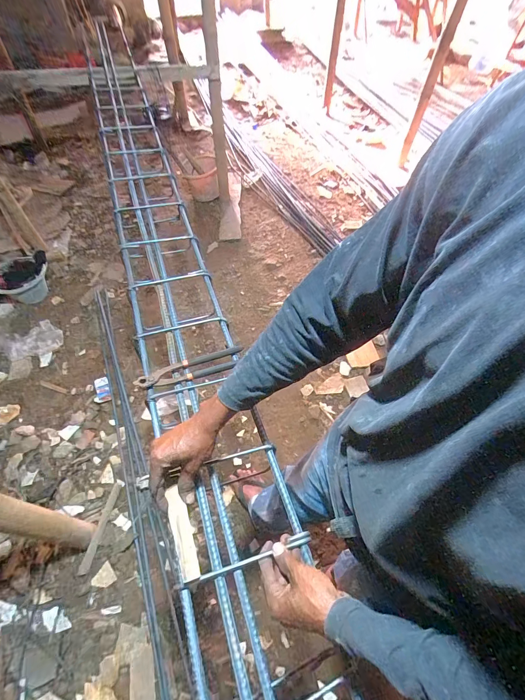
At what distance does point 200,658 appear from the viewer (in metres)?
1.01

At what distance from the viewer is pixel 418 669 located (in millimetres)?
322

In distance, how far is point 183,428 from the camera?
19.80 inches

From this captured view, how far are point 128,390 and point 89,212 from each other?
1301 mm

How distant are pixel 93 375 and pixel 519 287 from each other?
1.59 meters

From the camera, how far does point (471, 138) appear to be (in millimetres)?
227

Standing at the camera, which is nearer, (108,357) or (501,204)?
(501,204)

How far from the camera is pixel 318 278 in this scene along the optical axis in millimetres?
420

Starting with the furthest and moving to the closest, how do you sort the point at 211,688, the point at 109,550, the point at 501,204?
the point at 109,550, the point at 211,688, the point at 501,204

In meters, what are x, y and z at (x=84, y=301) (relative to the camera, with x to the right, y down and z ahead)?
(-0.928, -0.254, 1.692)

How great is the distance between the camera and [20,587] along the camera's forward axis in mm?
1078

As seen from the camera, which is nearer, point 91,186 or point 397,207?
point 397,207

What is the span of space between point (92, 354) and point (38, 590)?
0.91 meters

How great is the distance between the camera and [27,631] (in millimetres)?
1025

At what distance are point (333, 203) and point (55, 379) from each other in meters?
1.90

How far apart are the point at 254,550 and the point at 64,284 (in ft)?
5.21

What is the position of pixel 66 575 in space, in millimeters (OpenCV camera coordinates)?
(-666, 766, 1101)

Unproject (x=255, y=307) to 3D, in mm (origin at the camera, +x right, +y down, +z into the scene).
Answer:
(-34, -217, 1657)

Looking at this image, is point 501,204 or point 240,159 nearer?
point 501,204

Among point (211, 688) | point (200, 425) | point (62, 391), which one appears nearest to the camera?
point (200, 425)

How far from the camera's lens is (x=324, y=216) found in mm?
2046

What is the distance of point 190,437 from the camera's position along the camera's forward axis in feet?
1.60

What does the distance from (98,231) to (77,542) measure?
1.66 meters
